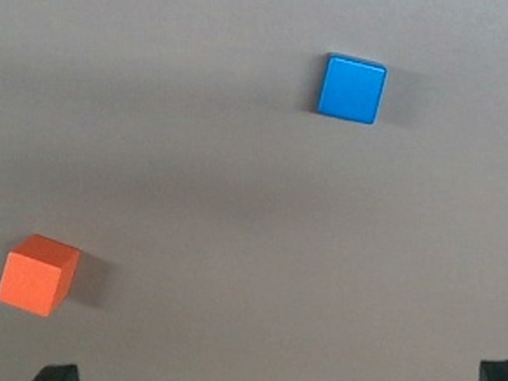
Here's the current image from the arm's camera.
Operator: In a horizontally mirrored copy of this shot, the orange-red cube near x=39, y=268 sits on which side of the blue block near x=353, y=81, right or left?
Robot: right
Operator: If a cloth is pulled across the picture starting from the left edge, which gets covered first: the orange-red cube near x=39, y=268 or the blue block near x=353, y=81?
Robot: the orange-red cube
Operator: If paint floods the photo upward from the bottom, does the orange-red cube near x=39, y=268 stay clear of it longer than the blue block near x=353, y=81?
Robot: no
